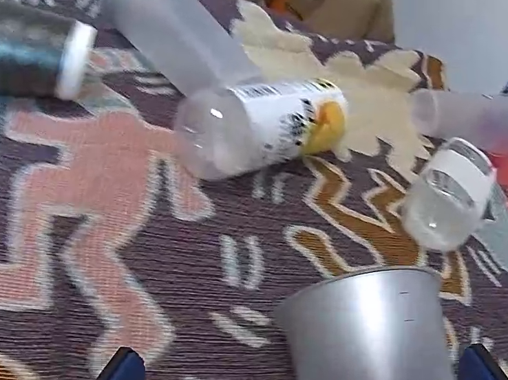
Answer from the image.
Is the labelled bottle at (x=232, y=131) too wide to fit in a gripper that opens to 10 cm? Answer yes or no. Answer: no
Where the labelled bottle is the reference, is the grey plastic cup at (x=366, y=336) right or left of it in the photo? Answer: right
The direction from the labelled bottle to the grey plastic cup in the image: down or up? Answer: down
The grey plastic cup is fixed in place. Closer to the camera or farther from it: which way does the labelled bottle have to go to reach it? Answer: closer
